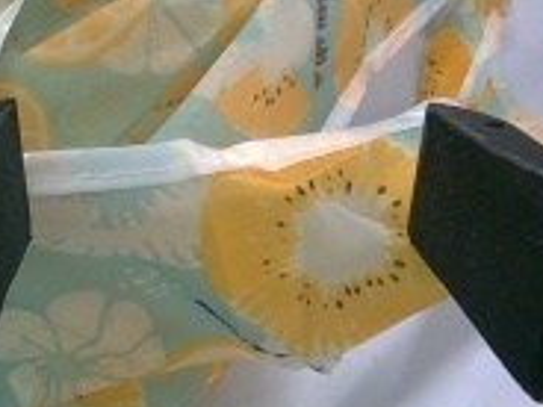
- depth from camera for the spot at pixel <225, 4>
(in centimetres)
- Around 16.5 cm
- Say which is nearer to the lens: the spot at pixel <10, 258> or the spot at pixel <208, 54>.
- The spot at pixel <10, 258>
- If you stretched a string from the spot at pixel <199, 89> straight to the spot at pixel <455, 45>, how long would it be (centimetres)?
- Around 12.7 cm
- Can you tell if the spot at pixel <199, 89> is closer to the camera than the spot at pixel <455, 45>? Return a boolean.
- True
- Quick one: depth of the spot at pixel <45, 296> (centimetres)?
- Around 11.4 cm
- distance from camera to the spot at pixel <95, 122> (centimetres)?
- Around 16.8 cm
